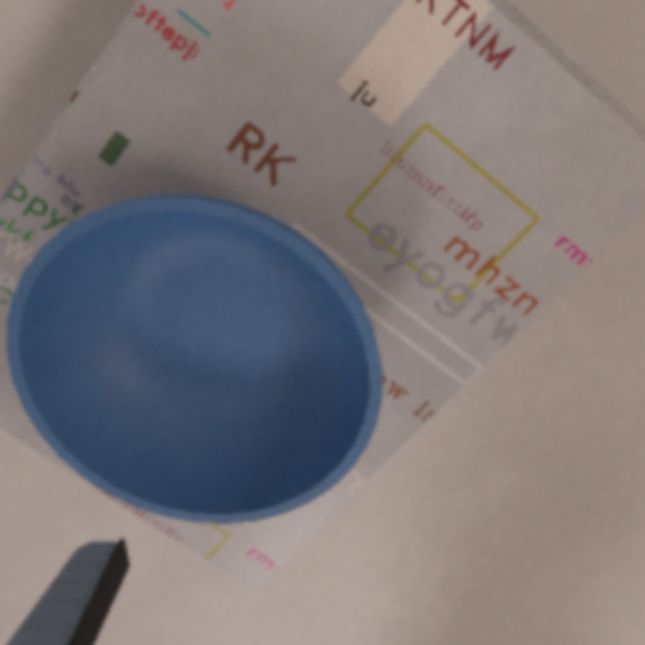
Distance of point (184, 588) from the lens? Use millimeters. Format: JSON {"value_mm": 333}
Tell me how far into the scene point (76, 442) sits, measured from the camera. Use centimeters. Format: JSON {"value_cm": 24}
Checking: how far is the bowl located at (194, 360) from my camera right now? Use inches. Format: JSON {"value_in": 10}
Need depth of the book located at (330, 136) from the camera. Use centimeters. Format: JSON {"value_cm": 22}
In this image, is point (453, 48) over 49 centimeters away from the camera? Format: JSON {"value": false}
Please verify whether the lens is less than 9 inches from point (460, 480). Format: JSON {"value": false}
